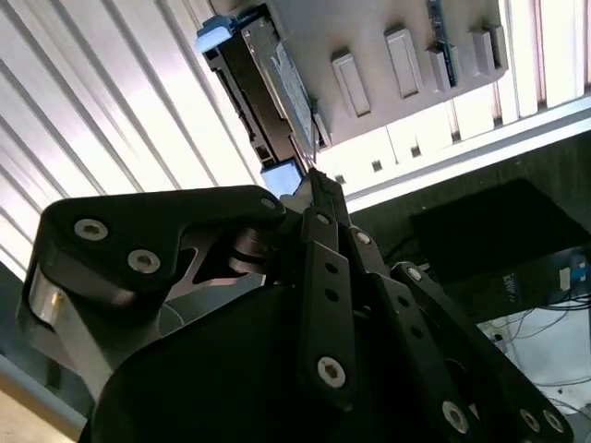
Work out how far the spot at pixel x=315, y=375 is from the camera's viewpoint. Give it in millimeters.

62

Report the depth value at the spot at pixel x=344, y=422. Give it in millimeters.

63

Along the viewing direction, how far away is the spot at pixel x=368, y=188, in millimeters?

385

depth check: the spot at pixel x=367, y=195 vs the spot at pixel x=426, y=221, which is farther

spot at pixel x=426, y=221

